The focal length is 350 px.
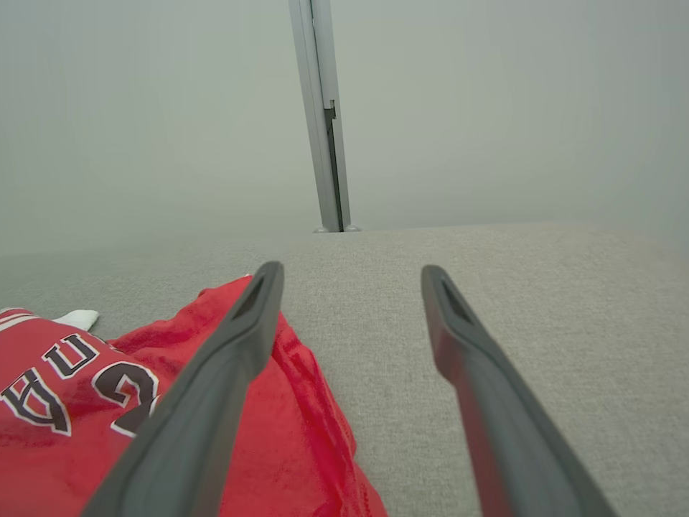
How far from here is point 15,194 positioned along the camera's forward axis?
0.819 m

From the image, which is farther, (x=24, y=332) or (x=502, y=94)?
(x=502, y=94)

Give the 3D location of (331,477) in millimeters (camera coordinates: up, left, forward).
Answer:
(-110, 6, 176)

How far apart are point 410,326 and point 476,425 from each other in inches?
8.40

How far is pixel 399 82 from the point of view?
2.010 ft

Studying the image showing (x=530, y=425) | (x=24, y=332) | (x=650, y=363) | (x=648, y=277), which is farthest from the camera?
(x=648, y=277)

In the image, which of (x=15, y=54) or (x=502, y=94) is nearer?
(x=502, y=94)

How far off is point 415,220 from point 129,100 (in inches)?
24.23

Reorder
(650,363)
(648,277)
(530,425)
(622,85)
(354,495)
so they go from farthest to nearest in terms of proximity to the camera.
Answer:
(622,85), (648,277), (650,363), (354,495), (530,425)

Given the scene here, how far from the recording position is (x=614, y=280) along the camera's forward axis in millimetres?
310

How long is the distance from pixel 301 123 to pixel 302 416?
0.586m

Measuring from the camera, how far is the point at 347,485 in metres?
0.162

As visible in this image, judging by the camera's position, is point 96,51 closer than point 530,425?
No

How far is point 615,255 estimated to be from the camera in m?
0.349

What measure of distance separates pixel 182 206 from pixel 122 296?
46.3cm

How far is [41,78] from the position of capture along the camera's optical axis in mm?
677

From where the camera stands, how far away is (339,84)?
2.058ft

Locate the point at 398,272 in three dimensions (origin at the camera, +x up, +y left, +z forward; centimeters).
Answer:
(-1.3, -5.4, 35.1)

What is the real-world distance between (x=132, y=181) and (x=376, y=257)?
0.646m

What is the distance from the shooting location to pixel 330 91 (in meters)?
0.638

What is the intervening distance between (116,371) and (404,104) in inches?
23.46

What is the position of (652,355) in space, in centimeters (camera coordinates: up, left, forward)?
(-6.8, -21.5, 23.1)

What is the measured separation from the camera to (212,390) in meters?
0.067
